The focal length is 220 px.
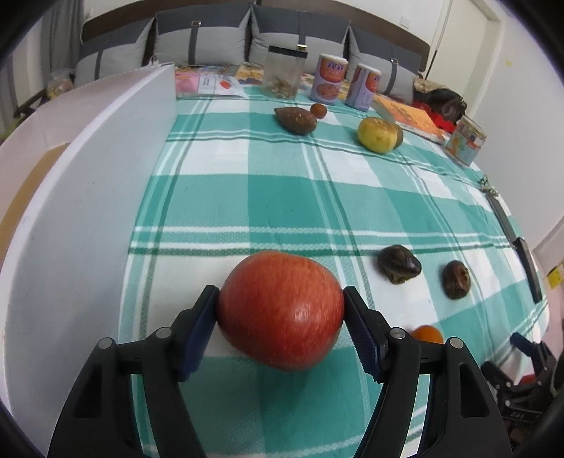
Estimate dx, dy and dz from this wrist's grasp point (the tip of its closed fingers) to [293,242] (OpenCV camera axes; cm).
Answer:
(1.2, -2.7, 5.2)

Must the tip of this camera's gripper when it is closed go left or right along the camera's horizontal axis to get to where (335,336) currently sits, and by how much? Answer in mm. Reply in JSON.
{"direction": "right", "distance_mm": 27}

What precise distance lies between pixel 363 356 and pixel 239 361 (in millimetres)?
82

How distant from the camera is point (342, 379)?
11.9 centimetres

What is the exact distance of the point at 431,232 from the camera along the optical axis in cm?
22.4

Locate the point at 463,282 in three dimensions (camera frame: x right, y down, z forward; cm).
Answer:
(18.7, 5.0, 15.9)

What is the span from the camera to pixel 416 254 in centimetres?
19.8

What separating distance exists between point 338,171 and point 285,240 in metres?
0.133

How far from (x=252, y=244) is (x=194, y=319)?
0.099m

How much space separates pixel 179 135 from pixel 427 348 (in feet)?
1.113

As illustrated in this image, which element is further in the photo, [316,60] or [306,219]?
[316,60]

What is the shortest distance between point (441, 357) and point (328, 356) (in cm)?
8.7

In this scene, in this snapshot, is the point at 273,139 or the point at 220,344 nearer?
the point at 220,344

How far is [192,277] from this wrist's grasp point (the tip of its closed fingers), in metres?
0.067

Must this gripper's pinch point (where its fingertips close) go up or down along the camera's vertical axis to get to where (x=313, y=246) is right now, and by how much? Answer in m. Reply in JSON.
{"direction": "up", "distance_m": 0.023}

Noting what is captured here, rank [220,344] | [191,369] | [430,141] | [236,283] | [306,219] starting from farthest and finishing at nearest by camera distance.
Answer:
[430,141]
[306,219]
[220,344]
[236,283]
[191,369]

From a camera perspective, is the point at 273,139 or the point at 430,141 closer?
the point at 273,139

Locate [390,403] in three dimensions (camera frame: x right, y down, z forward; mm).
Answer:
(30, 46, 39)

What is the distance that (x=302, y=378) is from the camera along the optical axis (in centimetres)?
11.8

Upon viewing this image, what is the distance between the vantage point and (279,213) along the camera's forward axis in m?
0.199

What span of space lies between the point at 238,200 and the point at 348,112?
374 millimetres

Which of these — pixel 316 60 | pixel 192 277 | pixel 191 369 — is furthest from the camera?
pixel 316 60

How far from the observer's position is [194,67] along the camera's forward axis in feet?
2.758

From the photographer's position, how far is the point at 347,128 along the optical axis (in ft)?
1.164

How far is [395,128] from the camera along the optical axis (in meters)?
0.321

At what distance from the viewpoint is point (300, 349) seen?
0.273 feet

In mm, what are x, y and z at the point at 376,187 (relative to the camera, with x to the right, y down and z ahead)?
(124, -58, 254)
